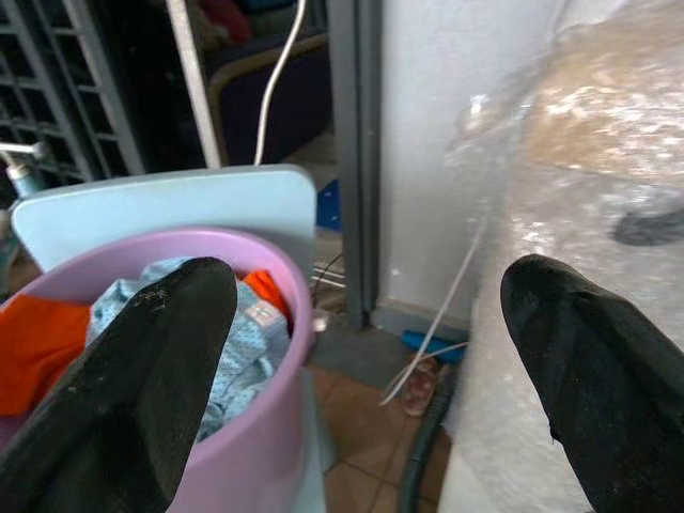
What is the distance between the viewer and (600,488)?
0.229ft

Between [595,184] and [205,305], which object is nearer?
[205,305]

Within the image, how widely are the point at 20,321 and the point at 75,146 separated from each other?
3.001ft

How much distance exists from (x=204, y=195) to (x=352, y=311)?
1.949 feet

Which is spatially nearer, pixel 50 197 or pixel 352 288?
pixel 50 197

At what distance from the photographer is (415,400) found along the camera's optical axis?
89.8 cm

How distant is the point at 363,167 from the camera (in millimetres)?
854

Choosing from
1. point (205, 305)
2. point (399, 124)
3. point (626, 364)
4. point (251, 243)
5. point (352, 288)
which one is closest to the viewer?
point (626, 364)

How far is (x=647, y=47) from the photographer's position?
209 millimetres

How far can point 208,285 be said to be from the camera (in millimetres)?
89

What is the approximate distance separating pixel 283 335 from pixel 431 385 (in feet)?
1.852

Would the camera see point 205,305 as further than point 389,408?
No

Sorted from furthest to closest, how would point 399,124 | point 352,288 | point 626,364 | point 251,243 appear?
point 352,288
point 399,124
point 251,243
point 626,364

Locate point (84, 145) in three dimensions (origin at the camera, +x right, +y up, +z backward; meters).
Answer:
(-0.697, 0.295, -1.174)

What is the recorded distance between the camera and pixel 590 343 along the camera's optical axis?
7.0 cm

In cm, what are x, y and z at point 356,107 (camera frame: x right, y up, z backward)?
(2.6, 27.0, -79.4)

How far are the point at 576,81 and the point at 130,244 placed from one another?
0.475m

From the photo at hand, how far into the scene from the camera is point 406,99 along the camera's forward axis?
78.9cm

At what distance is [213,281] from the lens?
9.2 cm

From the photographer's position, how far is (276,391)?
31.5 cm

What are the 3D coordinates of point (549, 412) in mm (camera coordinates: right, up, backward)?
(41, -31, -85)

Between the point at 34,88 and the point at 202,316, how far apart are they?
137.8 cm

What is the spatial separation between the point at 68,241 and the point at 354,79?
51.7cm
